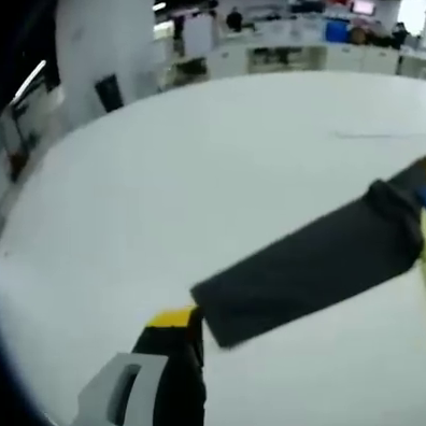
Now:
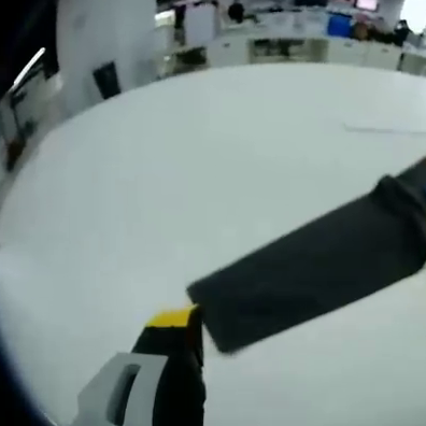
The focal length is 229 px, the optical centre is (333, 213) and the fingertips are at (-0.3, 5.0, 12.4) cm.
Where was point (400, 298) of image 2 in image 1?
[390, 297]
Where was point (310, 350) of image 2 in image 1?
[304, 345]
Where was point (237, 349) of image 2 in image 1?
[236, 343]
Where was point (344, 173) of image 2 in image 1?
[337, 179]
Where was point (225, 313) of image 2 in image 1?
[224, 312]
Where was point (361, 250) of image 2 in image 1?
[353, 251]
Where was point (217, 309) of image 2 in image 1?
[217, 308]
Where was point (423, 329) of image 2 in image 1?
[413, 328]
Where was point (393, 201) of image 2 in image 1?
[384, 205]
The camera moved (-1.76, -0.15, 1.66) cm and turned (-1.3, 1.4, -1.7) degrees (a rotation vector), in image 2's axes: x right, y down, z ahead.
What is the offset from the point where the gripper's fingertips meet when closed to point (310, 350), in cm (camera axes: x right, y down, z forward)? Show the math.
Same point in image 1: (304, 345)
Lens distortion: too large to triangulate
Estimated depth ≈ 19.0 cm
Right of the camera ≈ -2.2 cm
Down from the camera ≈ 13.1 cm
Offset = (right, down, depth) - fingertips = (-2.2, 13.1, 19.0) - (-0.3, 5.0, 12.4) = (-1.9, 8.1, 6.6) cm
Would the fingertips close on that exact spot? no
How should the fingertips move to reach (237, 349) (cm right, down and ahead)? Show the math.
Same point in image 1: (236, 343)
Lens distortion: large, but it has little effect on this depth
With the camera's turn undone = (236, 343) rotated by (1.3, -1.4, 1.7) degrees = (227, 335)
Shift in y = 335 - 349 = -14 px
Pixels from centre = 335 - 213 = 122 px
Depth = (focal length × move down - pixels from centre × move ahead) / shift = (229 × (-0.15) - 122 × 1.66) / (-14) = (-34.35 - 202.52) / (-14) = -236.87 / (-14) = 16.9 cm
Right of the camera ≈ -8.8 cm
Down from the camera ≈ 12.4 cm
Offset = (right, down, depth) - fingertips = (-8.8, 12.4, 16.9) - (-0.3, 5.0, 12.4) = (-8.5, 7.4, 4.5) cm
Would the fingertips close on that exact spot? no
